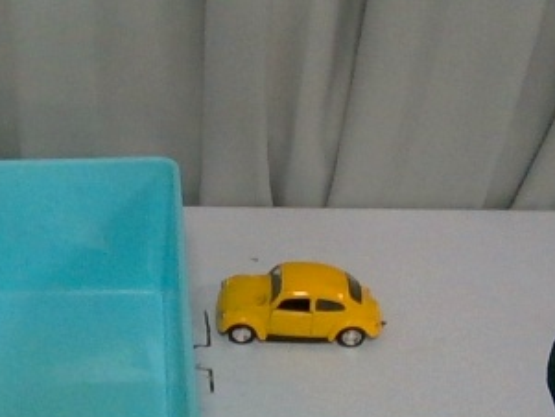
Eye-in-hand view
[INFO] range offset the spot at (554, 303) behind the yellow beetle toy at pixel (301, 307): 8.1 cm
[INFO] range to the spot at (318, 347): 47.7 cm
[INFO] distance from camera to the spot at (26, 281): 48.6 cm
